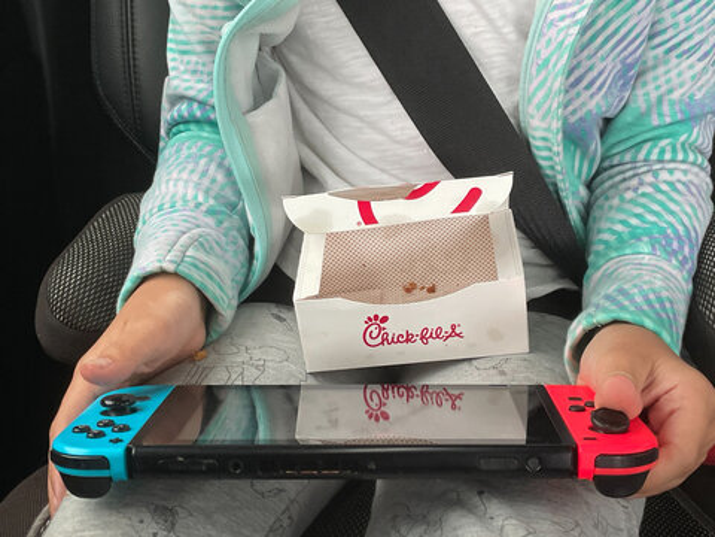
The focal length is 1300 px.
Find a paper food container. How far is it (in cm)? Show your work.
Pixel: (408, 275)
Edge pixels: (295, 284), (522, 266)
Size in pixels = √((522 − 295)² + (284 − 266)²) = 228 px
Physical size ≈ 10.7 cm
Depth = focal length × physical size / size in pixels = 1300 × 10.7 / 228 = 61.0 cm
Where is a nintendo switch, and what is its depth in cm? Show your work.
Pixel: (350, 434)
Edge pixels: (55, 439), (650, 434)
Size in pixels = √((650 − 55)² + (439 − 434)²) = 595 px
Physical size ≈ 24.5 cm
Depth = focal length × physical size / size in pixels = 1300 × 24.5 / 595 = 53.5 cm
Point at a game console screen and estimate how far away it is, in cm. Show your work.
Pixel: (350, 415)
Edge pixels: (151, 418), (547, 415)
Size in pixels = √((547 − 151)² + (418 − 415)²) = 396 px
Physical size ≈ 17.0 cm
Depth = focal length × physical size / size in pixels = 1300 × 17.0 / 396 = 55.8 cm
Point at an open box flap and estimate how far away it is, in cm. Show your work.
Pixel: (396, 203)
Edge pixels: (289, 215), (510, 191)
Size in pixels = √((510 − 289)² + (215 − 191)²) = 222 px
Physical size ≈ 10.8 cm
Depth = focal length × physical size / size in pixels = 1300 × 10.8 / 222 = 63.2 cm
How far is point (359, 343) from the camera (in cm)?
61.2
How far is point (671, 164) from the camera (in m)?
0.666
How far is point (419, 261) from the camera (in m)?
0.620
